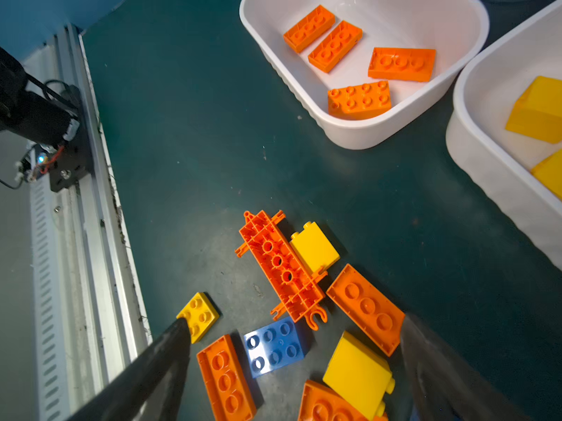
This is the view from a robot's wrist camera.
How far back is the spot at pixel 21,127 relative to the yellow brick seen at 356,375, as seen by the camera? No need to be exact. About 16 cm.
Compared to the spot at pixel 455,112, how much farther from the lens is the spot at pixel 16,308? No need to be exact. About 16 cm.
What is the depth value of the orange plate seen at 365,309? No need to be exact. About 20 cm.
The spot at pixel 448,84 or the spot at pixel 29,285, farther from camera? The spot at pixel 29,285.
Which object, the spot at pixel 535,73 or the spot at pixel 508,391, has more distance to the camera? The spot at pixel 535,73.
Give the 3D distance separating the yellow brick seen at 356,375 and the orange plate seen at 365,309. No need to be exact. About 5 cm.
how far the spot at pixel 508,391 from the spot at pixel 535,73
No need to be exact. About 26 cm.
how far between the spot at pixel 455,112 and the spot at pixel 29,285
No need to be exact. About 52 cm.
